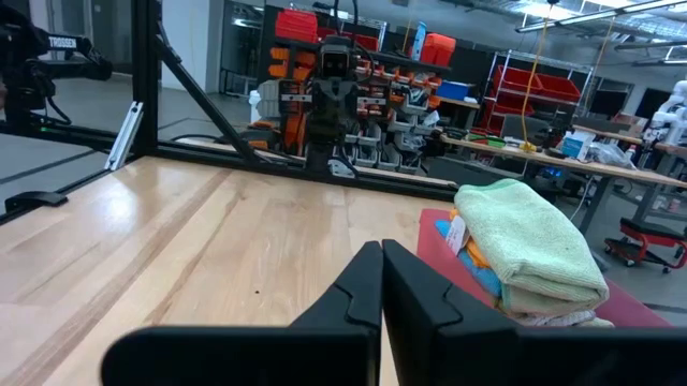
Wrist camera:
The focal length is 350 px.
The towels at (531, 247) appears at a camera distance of 0.32 m.
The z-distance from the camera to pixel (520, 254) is 0.31 m.
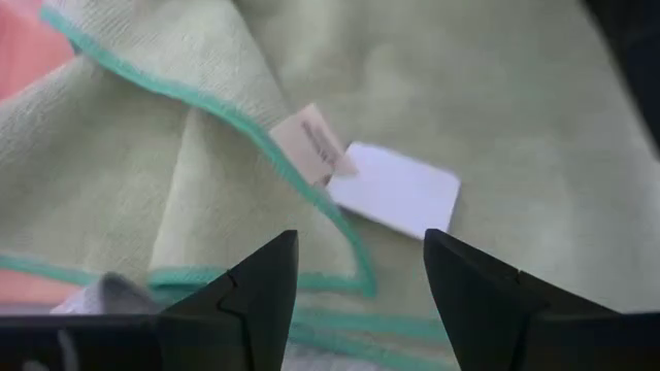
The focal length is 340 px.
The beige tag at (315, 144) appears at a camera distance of 0.15 m.
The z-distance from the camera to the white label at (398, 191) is 0.15 m.
